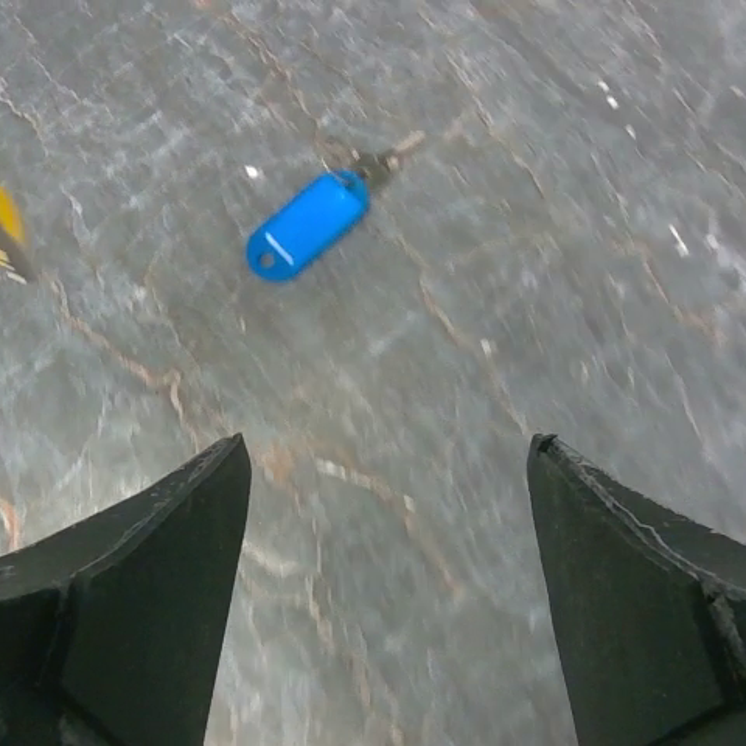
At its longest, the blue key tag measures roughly 0.049 meters.
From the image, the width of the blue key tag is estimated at 0.021 meters.
